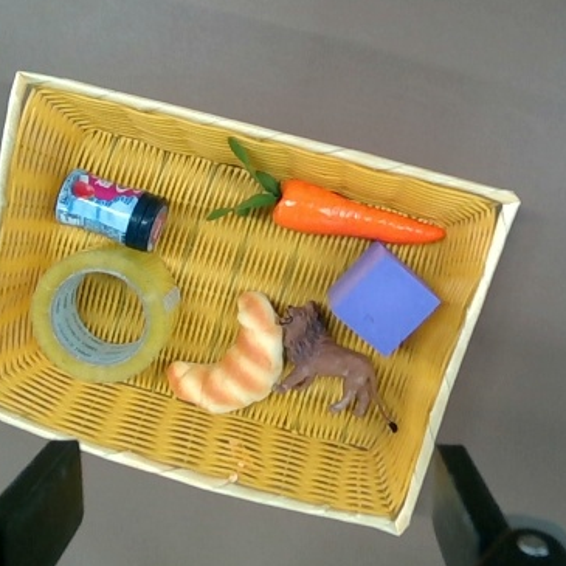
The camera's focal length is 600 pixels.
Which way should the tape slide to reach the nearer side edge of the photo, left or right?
left

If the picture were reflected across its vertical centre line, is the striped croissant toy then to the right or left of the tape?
left

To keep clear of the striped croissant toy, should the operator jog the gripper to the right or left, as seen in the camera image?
right

